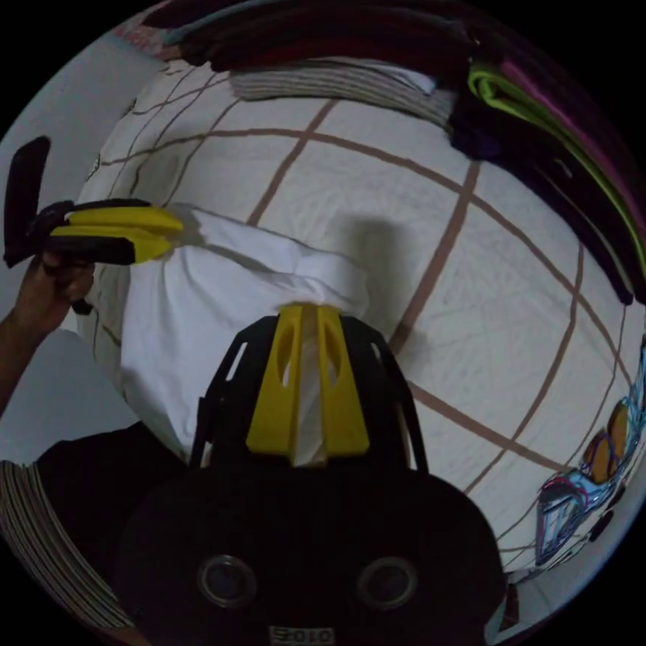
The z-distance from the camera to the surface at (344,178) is 0.226 m.
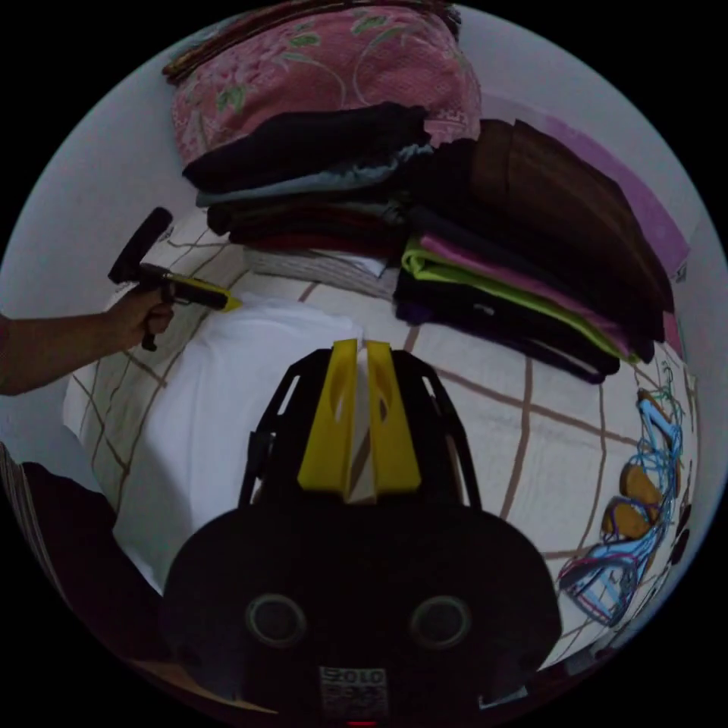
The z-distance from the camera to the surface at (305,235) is 0.325 m.
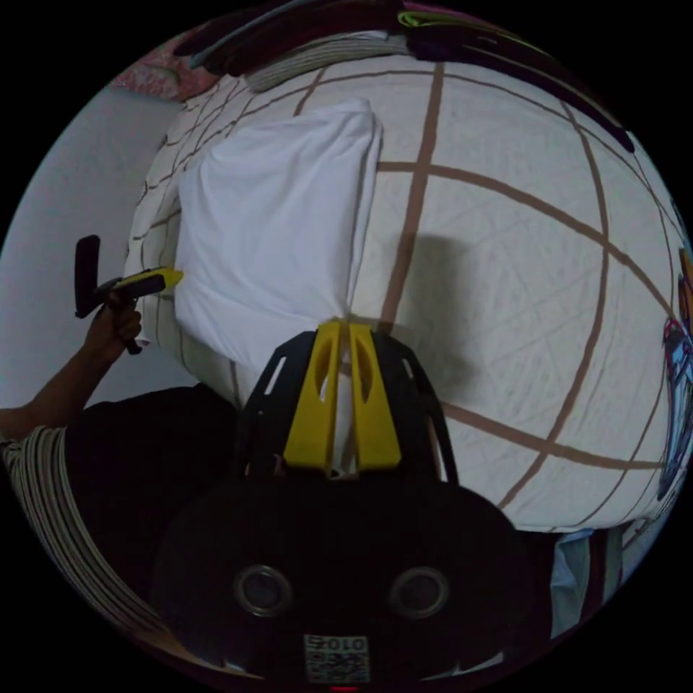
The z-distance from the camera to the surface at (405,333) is 0.224 m.
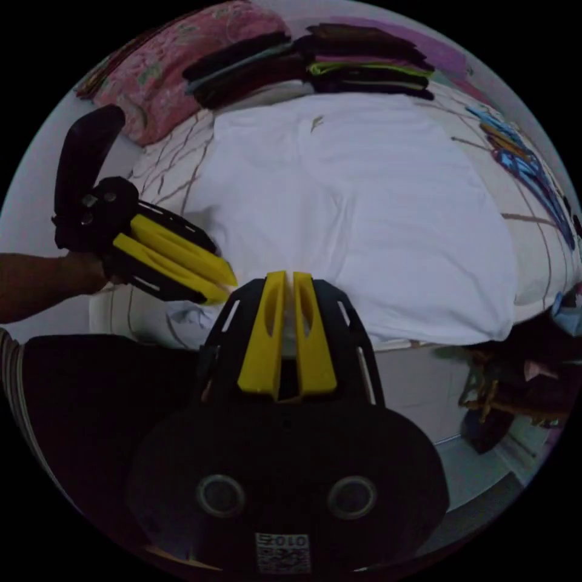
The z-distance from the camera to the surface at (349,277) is 0.245 m.
